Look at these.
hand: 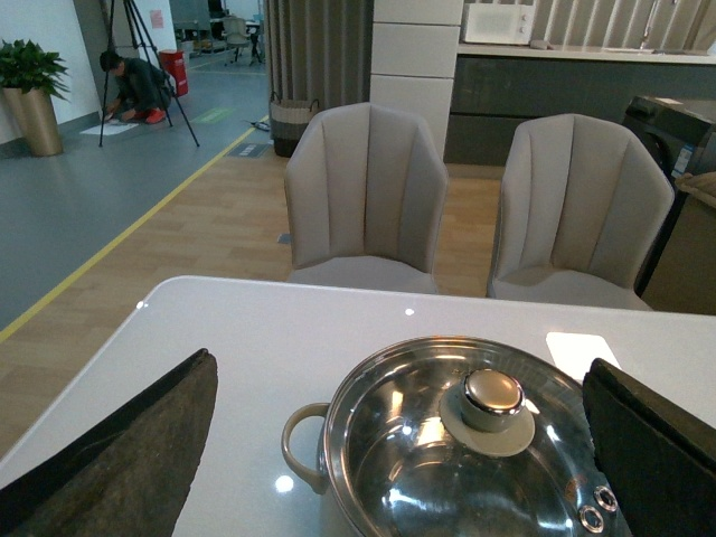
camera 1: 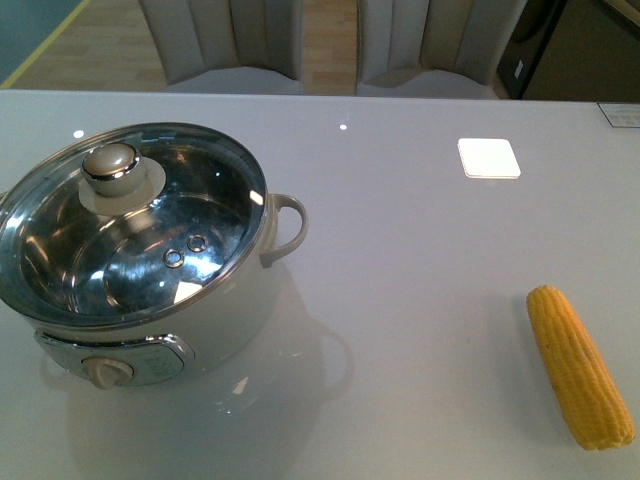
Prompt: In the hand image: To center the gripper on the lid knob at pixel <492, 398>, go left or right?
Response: right

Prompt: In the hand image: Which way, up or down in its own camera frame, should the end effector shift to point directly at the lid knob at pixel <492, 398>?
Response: down

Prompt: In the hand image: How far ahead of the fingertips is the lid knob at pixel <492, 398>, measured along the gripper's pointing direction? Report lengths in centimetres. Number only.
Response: 14.5

